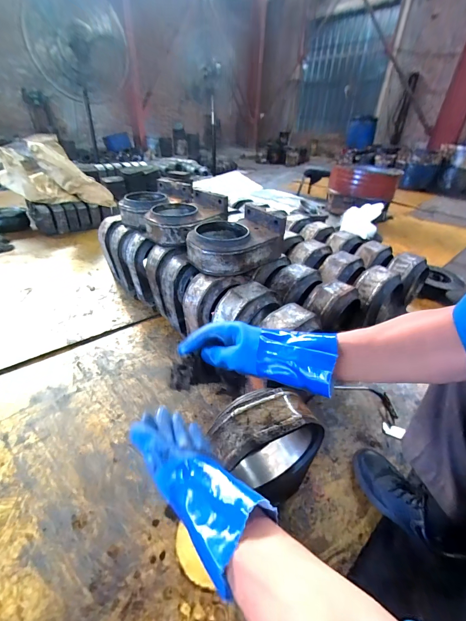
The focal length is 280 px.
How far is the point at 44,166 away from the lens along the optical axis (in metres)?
2.002

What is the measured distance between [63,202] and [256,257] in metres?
1.972

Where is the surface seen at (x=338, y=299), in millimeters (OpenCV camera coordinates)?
(328, -35, 849)

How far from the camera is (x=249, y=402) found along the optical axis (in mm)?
503

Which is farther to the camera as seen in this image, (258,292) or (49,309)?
(49,309)

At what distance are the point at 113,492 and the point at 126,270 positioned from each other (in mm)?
907

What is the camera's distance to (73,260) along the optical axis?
1.766m

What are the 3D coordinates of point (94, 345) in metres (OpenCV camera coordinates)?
(-0.528, 0.129, 1.063)

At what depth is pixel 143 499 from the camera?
0.665m

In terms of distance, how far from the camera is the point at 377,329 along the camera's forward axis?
0.380m

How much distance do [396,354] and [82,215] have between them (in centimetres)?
258.5

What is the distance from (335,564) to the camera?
1.891 feet

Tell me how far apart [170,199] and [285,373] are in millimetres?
1221

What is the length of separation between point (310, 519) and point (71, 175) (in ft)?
8.171

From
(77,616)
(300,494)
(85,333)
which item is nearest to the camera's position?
(77,616)

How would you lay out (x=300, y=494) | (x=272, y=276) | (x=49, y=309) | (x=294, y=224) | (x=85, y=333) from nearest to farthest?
(x=300, y=494), (x=272, y=276), (x=85, y=333), (x=49, y=309), (x=294, y=224)

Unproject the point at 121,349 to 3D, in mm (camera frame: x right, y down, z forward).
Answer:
(-425, 145, 1060)

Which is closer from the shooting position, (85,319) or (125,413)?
(125,413)

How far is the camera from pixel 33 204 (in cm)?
210.6

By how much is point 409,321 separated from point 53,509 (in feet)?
2.642

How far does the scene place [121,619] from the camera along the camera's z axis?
1.639 ft

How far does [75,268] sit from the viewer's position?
1664 millimetres

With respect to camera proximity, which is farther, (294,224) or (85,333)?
(294,224)
